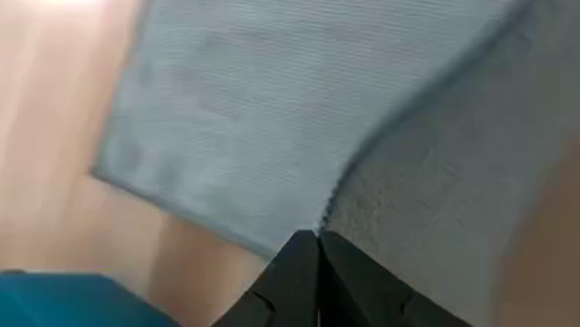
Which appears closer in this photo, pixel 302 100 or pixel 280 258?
pixel 280 258

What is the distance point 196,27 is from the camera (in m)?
0.241

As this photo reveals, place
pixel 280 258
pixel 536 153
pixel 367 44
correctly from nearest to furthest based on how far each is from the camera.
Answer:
pixel 280 258
pixel 536 153
pixel 367 44

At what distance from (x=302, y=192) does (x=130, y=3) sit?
5.68 inches

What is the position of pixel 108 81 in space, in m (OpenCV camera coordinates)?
(-0.100, -0.045, 0.261)

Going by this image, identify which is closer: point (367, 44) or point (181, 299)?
point (367, 44)

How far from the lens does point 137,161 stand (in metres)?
0.249

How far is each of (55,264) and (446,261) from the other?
8.34 inches

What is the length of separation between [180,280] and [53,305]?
0.195 feet

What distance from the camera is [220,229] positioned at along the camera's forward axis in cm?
22.7

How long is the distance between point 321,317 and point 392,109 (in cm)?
12.5

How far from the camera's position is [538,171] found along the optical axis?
17.6 cm

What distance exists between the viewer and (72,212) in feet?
0.867

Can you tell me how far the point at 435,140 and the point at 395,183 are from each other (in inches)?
0.91

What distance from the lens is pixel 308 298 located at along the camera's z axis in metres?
0.072

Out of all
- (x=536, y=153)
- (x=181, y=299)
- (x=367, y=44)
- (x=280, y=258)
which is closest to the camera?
(x=280, y=258)

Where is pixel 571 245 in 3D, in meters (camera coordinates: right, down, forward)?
(0.100, 0.029, 0.170)

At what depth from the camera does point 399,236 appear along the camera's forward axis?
19.4 centimetres

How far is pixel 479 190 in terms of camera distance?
184 mm

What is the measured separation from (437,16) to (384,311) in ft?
0.515

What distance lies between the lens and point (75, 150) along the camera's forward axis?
10.50 inches

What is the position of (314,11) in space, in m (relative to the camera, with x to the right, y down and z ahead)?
(0.011, -0.069, 0.216)
